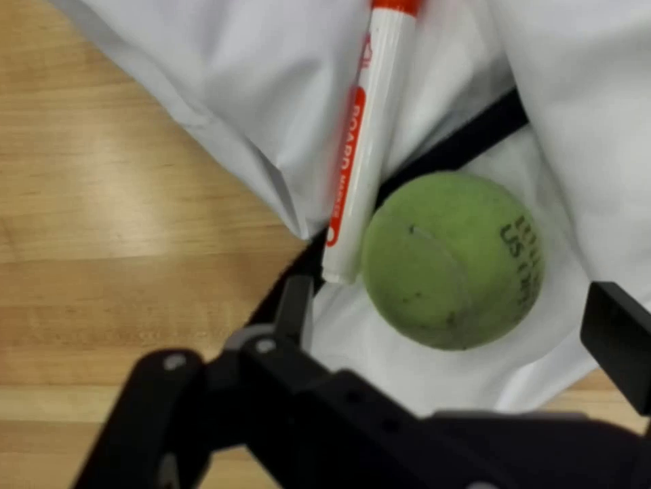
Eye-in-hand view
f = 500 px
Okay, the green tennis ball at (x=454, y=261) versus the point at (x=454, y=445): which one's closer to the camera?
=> The point at (x=454, y=445)
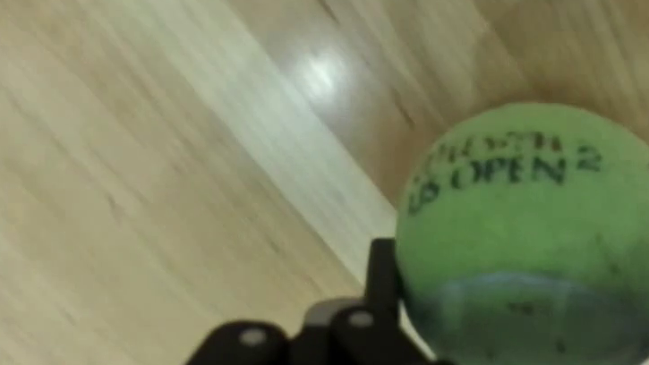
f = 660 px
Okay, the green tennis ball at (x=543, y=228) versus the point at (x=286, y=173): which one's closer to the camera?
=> The green tennis ball at (x=543, y=228)
